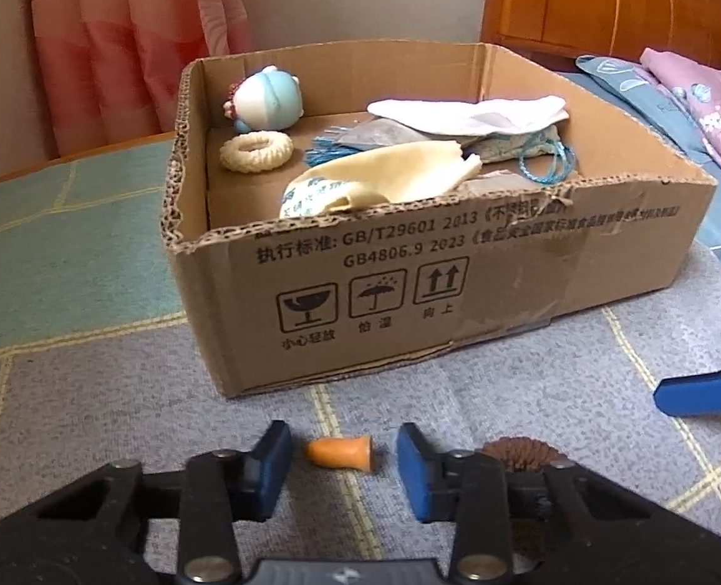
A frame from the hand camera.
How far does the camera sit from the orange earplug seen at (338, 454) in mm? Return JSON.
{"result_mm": 153}
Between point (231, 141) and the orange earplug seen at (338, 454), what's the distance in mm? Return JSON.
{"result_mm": 212}
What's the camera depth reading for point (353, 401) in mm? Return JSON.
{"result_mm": 177}
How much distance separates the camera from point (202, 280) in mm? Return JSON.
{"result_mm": 131}
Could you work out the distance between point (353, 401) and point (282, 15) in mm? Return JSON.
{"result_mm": 1035}
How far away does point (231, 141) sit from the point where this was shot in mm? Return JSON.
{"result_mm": 280}
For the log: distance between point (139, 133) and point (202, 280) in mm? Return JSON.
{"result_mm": 599}
